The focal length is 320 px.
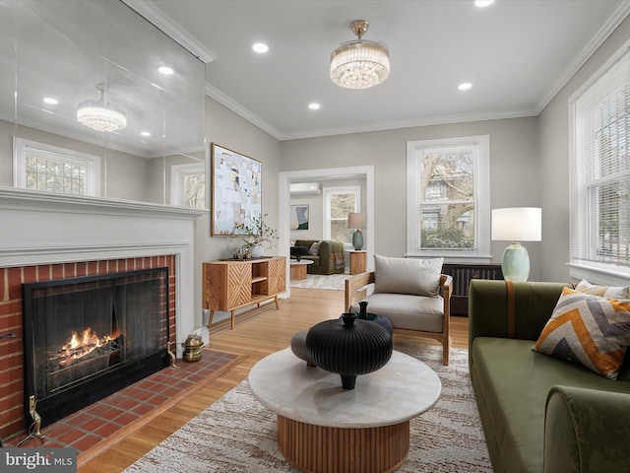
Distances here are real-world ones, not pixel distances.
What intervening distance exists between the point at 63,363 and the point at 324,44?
3009 millimetres

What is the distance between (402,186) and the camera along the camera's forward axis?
4680 mm

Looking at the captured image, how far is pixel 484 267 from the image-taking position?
411 centimetres

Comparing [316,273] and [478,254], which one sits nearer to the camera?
[478,254]

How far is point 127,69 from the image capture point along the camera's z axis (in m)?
2.18

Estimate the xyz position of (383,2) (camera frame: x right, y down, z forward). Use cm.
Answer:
(48, -165, 227)

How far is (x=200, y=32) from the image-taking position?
2.60 m

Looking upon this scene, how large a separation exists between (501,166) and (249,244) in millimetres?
3489

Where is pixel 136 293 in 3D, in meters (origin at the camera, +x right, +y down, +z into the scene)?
(-1.31, 0.42, 2.36)

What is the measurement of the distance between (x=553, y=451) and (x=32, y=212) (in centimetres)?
229

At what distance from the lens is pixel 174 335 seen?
265cm

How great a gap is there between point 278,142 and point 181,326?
11.4 ft

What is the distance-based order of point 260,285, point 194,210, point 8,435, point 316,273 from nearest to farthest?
point 8,435 → point 194,210 → point 260,285 → point 316,273

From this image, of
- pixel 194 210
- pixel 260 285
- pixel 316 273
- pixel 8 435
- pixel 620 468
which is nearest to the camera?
pixel 620 468

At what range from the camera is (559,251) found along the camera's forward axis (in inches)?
138

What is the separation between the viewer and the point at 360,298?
3152 mm

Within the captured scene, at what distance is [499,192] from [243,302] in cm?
359

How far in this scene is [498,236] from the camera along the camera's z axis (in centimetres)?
329

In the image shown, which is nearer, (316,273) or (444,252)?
(444,252)

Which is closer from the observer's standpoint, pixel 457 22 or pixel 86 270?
pixel 86 270

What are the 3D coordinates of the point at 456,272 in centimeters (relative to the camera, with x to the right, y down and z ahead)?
(184, 47, 418)

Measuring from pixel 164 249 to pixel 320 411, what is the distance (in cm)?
184

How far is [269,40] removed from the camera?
8.91ft
